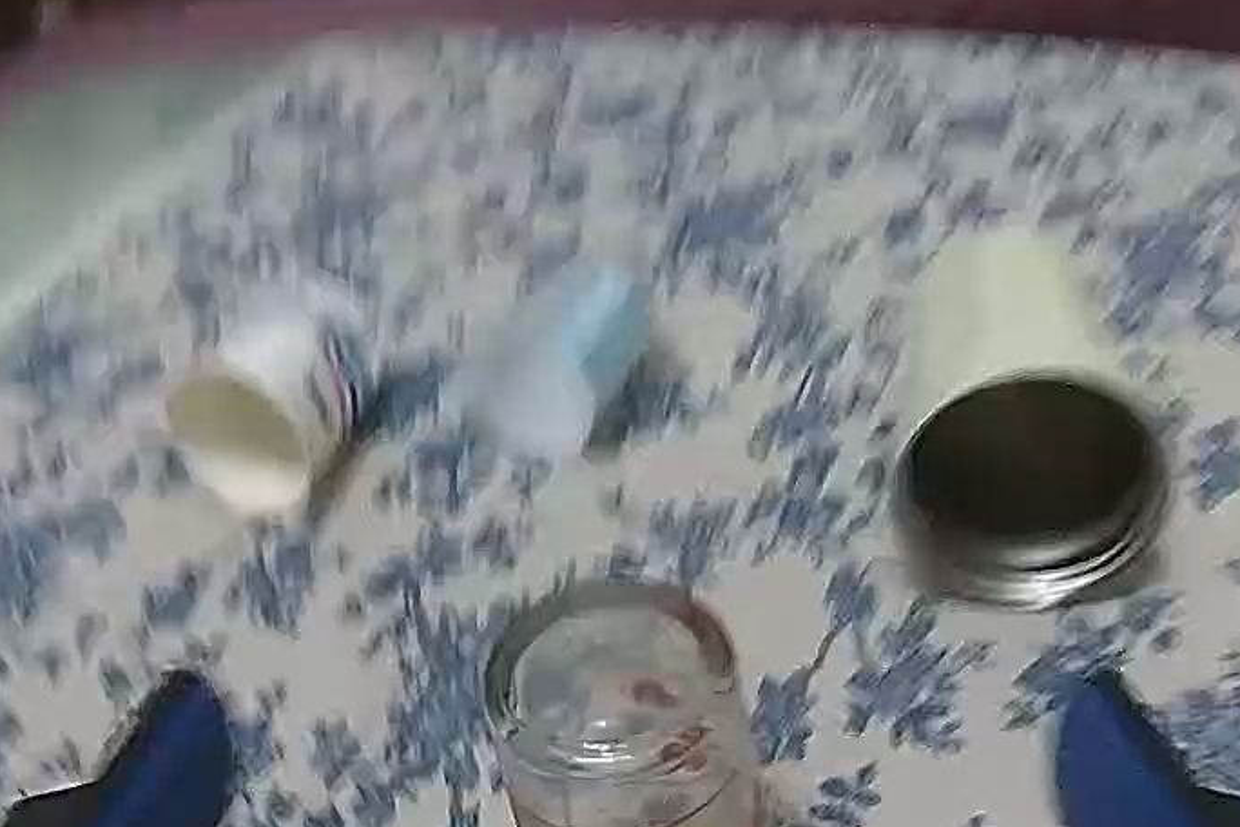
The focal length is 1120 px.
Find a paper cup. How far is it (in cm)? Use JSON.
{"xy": [261, 412], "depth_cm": 41.3}
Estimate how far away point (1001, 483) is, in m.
0.360
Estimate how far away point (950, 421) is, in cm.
35.4
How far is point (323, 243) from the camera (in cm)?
61.9
